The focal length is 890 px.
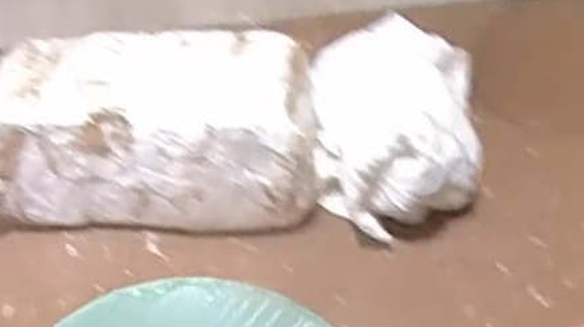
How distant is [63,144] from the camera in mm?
608

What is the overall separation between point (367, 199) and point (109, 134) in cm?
18.1

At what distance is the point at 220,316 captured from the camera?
0.292m

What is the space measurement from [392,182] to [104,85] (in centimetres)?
20.8

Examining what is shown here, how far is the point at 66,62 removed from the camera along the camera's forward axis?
0.643 meters

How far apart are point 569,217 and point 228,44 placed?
27.0cm

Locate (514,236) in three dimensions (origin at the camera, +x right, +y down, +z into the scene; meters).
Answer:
(0.155, 0.051, 0.635)

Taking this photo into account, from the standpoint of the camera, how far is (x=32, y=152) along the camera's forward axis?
61.4cm

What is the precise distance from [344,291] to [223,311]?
0.327 m

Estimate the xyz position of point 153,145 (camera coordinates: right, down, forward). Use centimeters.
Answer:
(-9.4, -1.2, 59.7)

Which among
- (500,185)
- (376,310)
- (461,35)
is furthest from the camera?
(461,35)

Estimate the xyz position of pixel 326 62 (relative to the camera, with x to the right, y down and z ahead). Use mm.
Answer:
(26, -78, 685)

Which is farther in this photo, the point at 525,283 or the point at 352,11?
the point at 352,11

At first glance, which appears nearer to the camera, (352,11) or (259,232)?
(259,232)

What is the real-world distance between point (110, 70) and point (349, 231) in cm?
20.8

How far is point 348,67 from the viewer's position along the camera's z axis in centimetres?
68.2

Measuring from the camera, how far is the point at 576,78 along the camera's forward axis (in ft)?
2.510

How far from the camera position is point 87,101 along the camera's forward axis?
23.71 inches

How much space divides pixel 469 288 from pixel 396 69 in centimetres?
17.9

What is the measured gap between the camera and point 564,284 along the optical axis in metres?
0.605

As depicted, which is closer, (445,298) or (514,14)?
(445,298)

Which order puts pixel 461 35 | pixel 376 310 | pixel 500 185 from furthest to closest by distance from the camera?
pixel 461 35 → pixel 500 185 → pixel 376 310

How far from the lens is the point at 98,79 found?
616 mm
